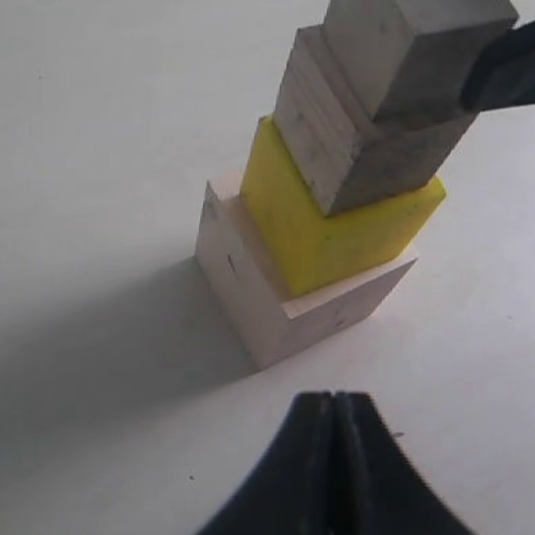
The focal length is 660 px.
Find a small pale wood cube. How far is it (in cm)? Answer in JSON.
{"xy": [407, 34], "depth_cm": 18.9}
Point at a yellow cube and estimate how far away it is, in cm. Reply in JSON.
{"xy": [317, 249], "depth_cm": 26.3}
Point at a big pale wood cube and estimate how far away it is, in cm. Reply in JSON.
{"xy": [356, 161], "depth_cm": 22.3}
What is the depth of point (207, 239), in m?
0.355
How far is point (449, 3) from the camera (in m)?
0.196
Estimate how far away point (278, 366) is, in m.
0.369
